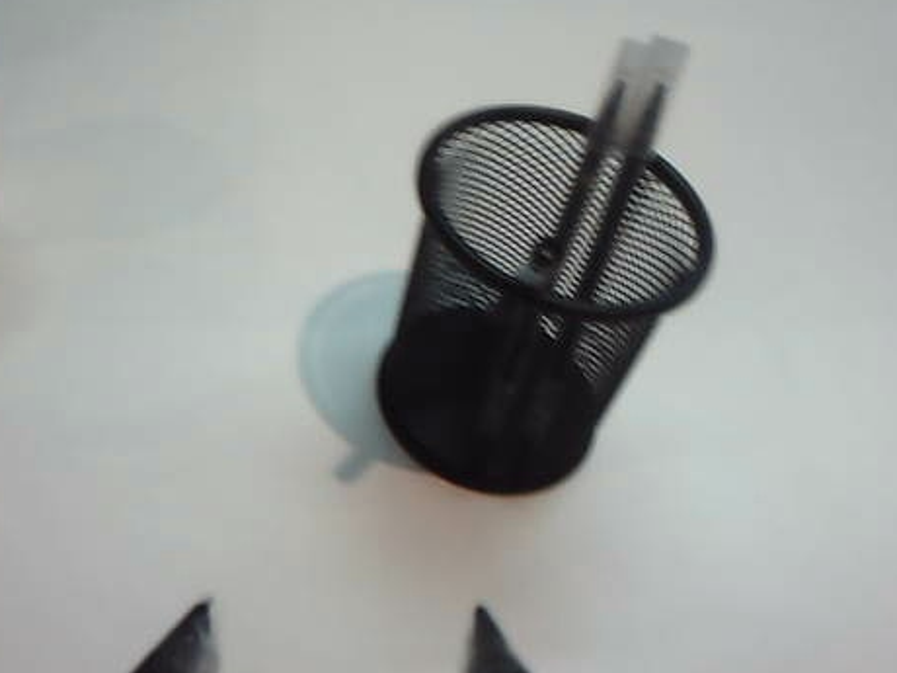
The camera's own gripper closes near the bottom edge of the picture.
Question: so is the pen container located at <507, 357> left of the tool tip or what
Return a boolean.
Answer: False

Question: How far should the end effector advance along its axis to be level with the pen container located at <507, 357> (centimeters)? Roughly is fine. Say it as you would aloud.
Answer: Fifteen centimetres

